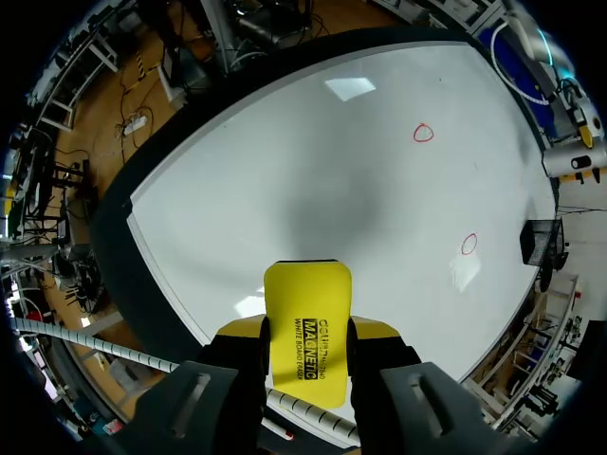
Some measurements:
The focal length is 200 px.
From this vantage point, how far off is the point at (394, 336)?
7.5cm
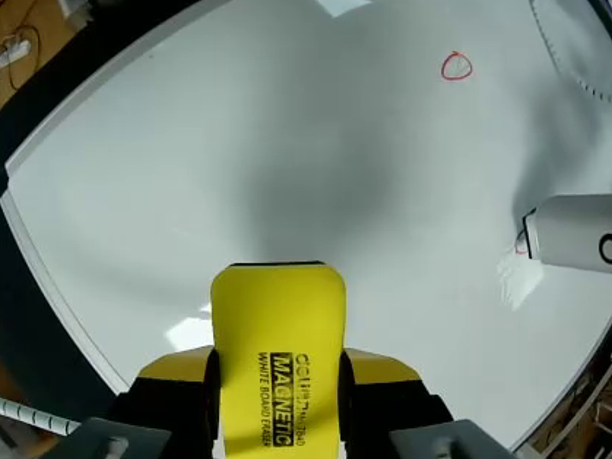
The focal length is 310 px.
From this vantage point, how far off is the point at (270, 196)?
19.8cm
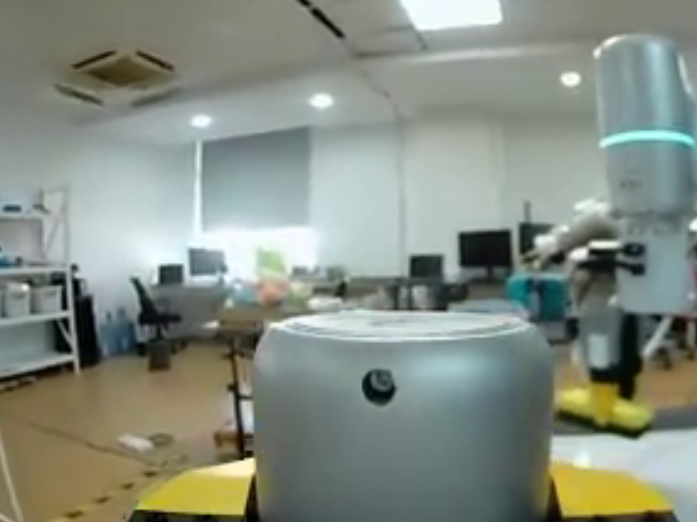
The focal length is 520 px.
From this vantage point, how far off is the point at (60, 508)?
181.7cm
